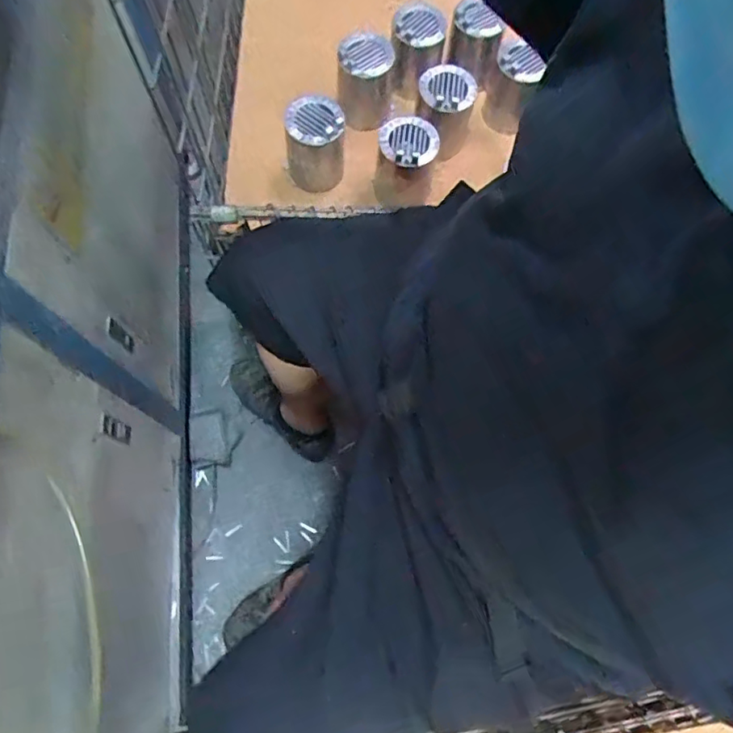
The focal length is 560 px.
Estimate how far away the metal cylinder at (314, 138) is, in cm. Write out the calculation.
Opposite edges: (314, 95), (314, 193)
Actual size ~ 15.3 cm
Apparent size = 193 - 95 = 98 px
Depth = focal length * actual size / apparent size = 560 * 15.3 / 98 = 87.4 cm
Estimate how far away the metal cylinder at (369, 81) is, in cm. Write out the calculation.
Opposite edges: (365, 31), (365, 131)
Actual size ~ 15.8 cm
Apparent size = 131 - 31 = 100 px
Depth = focal length * actual size / apparent size = 560 * 15.8 / 100 = 88.5 cm
